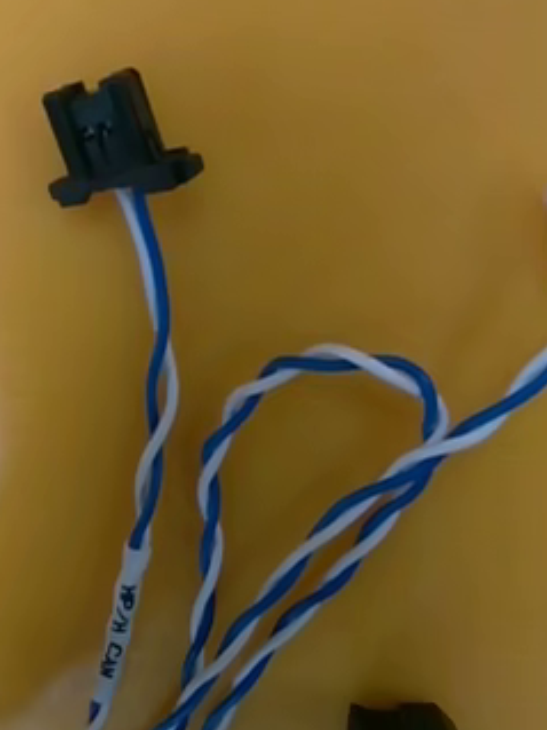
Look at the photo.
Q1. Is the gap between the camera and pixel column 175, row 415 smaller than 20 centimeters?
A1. yes

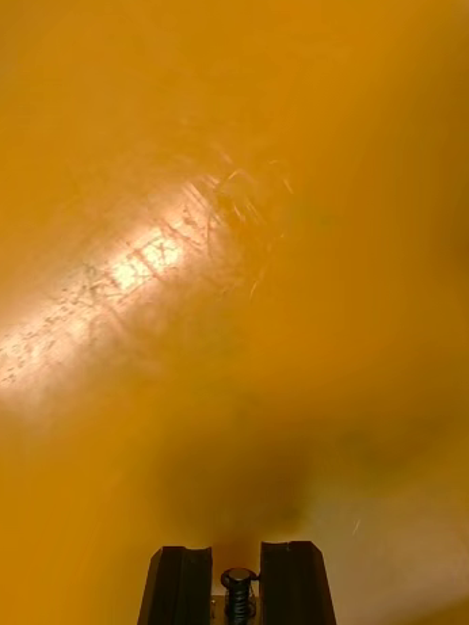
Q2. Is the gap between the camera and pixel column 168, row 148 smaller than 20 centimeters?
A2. yes

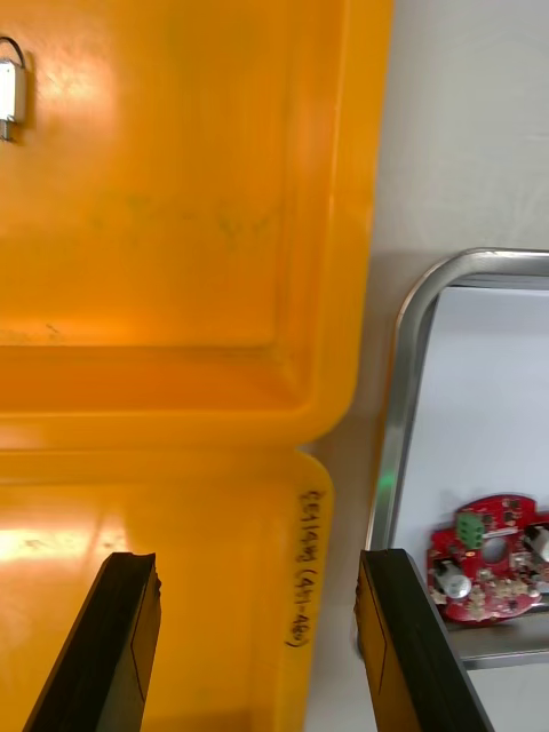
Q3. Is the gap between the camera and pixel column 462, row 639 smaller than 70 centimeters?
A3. yes

